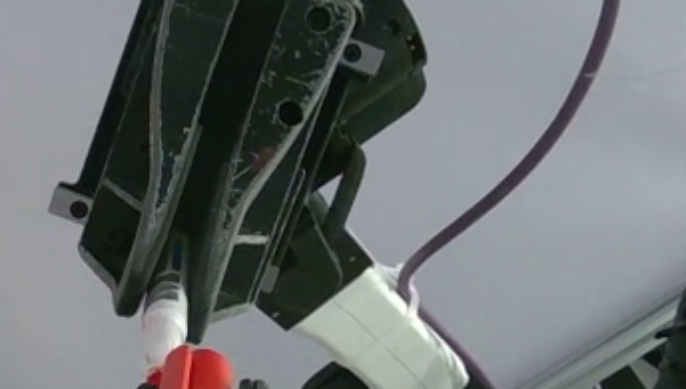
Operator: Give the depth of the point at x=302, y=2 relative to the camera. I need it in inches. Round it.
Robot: 11
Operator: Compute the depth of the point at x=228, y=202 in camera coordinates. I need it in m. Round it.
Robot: 0.23
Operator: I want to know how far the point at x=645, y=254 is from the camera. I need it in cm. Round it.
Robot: 100
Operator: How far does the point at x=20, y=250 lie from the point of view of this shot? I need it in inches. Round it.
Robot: 33
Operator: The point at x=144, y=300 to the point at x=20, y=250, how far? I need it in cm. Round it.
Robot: 71
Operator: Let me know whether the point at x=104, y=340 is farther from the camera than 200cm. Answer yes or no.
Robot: no
